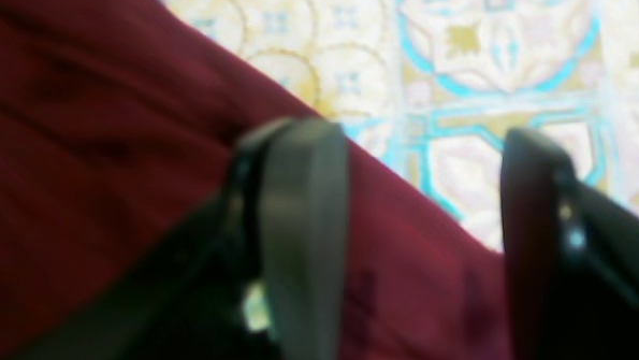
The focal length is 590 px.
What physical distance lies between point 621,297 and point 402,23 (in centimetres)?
18.8

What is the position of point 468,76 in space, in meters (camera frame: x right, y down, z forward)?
(0.061, -0.041, 0.232)

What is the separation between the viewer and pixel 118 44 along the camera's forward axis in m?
0.212

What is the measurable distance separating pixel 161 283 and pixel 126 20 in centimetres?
16.0

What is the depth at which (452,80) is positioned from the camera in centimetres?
23.3

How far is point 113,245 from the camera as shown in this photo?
0.203 meters

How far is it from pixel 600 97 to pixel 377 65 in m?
0.092

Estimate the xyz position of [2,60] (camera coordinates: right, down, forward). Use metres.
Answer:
(-0.104, -0.040, 0.218)

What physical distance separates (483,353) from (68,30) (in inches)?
6.91

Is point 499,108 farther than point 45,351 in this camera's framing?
Yes

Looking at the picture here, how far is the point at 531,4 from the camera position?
235 millimetres

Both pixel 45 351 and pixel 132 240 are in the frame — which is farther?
pixel 132 240

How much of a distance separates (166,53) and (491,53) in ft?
0.402

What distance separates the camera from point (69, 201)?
0.208 meters

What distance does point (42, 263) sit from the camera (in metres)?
0.204

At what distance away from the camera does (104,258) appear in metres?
0.202

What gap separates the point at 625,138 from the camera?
0.727 ft

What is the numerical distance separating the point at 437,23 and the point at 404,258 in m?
0.096

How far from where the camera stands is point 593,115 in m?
0.224

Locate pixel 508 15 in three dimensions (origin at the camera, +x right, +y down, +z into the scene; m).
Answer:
(0.078, -0.068, 0.235)

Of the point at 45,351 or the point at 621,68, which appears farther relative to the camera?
the point at 621,68
